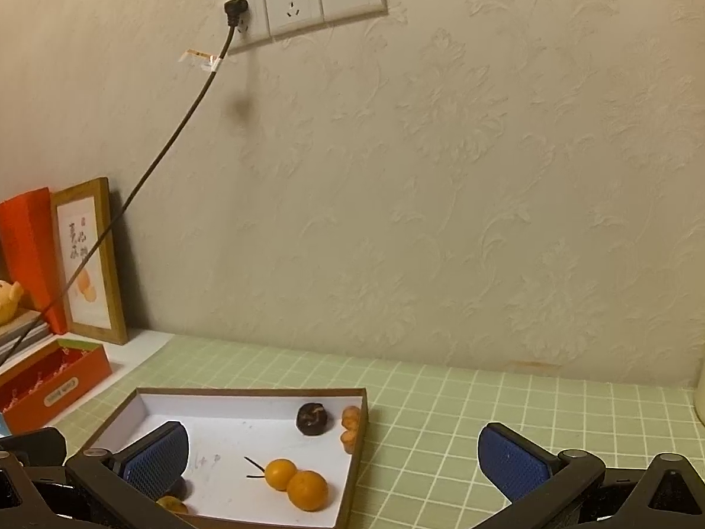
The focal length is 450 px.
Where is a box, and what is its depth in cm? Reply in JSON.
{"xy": [44, 392], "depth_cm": 58.4}
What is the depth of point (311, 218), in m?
0.625
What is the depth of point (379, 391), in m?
0.565
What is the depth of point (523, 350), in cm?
55.7
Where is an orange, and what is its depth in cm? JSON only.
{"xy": [306, 491], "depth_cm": 38.9}
